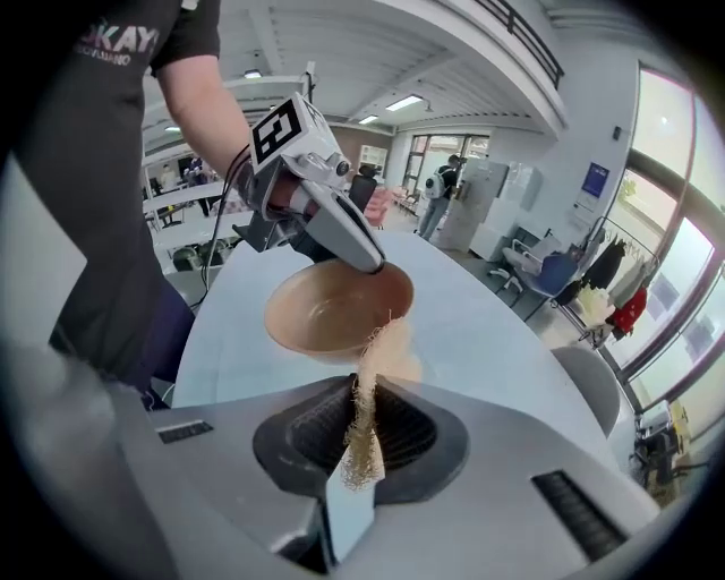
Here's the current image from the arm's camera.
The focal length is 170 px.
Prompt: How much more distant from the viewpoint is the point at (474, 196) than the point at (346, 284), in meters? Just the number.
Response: 2.412

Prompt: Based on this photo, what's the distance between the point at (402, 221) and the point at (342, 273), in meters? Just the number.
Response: 4.044

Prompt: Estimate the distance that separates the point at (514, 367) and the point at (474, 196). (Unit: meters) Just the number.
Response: 3.455

